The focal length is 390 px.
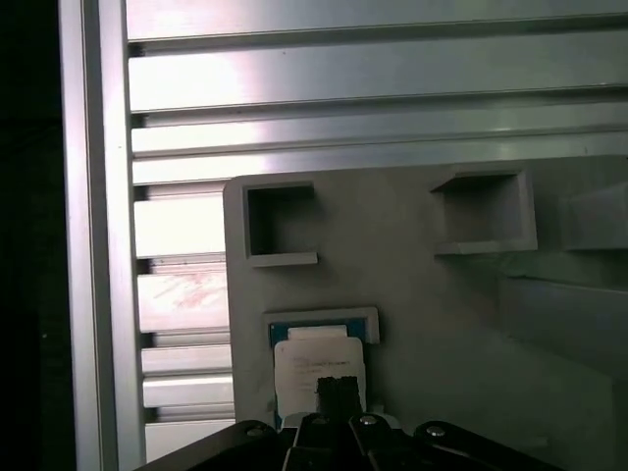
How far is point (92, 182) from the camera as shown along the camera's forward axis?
0.21 metres

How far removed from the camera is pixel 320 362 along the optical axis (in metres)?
0.19

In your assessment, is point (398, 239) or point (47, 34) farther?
point (47, 34)

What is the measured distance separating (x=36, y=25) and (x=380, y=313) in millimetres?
1315

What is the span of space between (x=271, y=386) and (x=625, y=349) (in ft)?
0.49

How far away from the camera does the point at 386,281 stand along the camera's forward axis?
0.20 m

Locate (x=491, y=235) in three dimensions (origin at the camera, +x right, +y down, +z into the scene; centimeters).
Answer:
(8.9, -0.2, 19.4)

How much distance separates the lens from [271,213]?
204 millimetres

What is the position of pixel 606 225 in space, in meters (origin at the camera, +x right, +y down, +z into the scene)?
(0.133, -0.007, 0.174)

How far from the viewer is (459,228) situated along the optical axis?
0.20 meters

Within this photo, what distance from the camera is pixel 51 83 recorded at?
1043 mm

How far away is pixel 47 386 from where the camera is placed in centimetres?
103.8

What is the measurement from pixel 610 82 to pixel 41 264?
1.24m

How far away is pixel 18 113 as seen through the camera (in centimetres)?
104.4

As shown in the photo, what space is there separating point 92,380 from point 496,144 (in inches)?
9.95

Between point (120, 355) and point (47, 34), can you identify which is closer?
point (120, 355)

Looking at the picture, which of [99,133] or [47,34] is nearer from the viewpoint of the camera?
[99,133]

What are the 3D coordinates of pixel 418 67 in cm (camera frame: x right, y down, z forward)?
(5.8, -9.5, 21.2)

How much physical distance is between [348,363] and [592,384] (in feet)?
0.43

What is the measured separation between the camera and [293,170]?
0.694 feet

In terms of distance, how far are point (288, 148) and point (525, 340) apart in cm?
15.3
